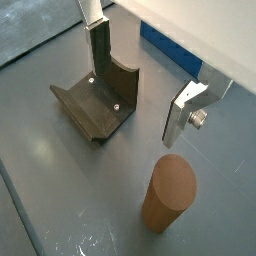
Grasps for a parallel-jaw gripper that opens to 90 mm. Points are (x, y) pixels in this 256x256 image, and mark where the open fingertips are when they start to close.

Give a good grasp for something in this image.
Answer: [[143, 169], [192, 222]]

